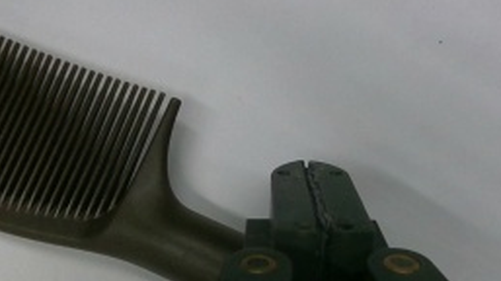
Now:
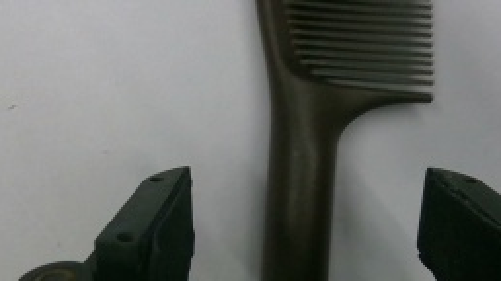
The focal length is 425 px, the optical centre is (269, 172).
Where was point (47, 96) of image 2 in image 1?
out of view
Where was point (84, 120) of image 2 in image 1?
out of view
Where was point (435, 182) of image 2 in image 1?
on the gripper
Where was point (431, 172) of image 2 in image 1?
on the gripper
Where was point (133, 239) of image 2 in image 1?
on the gripper
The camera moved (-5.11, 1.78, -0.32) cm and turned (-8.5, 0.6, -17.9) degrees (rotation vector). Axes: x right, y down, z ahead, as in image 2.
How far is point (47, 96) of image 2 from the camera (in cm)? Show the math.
Match in image 1: out of view, so can't triangulate
Depth by eye ≈ 12.4 cm
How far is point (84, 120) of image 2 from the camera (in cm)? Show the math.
Match in image 1: out of view, so can't triangulate
Depth by eye ≈ 12.5 cm
